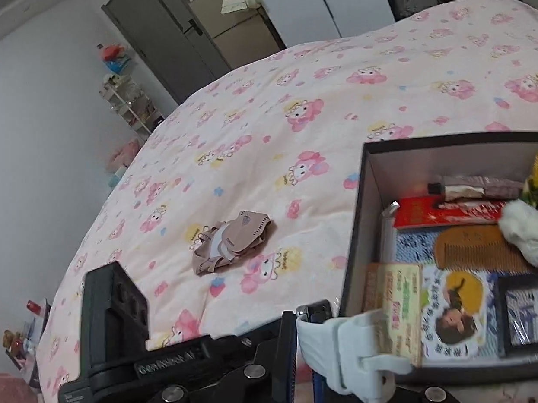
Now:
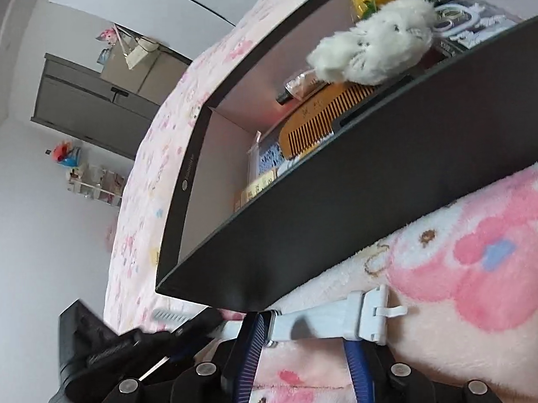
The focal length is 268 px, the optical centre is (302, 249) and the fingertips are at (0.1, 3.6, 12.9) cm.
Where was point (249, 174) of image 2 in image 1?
[382, 244]
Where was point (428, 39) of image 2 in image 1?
out of view
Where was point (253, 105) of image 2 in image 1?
[405, 177]
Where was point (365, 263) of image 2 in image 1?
out of view
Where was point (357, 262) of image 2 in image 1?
[493, 401]
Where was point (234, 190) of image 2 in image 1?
[370, 258]
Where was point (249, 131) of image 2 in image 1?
[382, 193]
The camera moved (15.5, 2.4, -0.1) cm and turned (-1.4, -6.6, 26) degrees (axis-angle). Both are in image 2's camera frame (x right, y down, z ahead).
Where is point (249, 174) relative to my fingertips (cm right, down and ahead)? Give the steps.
Same point in image 1: (382, 244)
Lens distortion: small
With the camera's turn undone = (382, 244) rotated by (1.4, 6.6, -26) degrees = (404, 194)
Disparity in x = 404 - 249 = 155 px
Pixels from centre = 404 - 302 = 102 px
Depth = (focal length * move right - pixels from centre * move ahead) / disparity = (268 * 15.5 - 102 * (-0.1)) / 155 = (4154 - (-10.2)) / 155 = 4164.2 / 155 = 26.9 cm
Right of the camera: about -5.6 cm
Down from the camera: about -7.8 cm
From the fingertips = (right, down, depth) - fingertips = (-5.6, -7.8, 26.9) - (0.1, 3.6, 12.9) = (-5.7, -11.4, 14.0) cm
Between the fingers? no
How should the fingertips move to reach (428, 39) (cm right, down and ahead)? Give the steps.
Same point in image 1: out of view, so can't triangulate
Estimated depth: about 11.6 cm
Right of the camera: about 8.0 cm
Down from the camera: about -13.4 cm
From the fingertips = (right, down, depth) - fingertips = (8.0, -13.4, 11.6) - (0.1, 3.6, 12.9) = (7.9, -17.0, -1.3) cm
Between the fingers? no
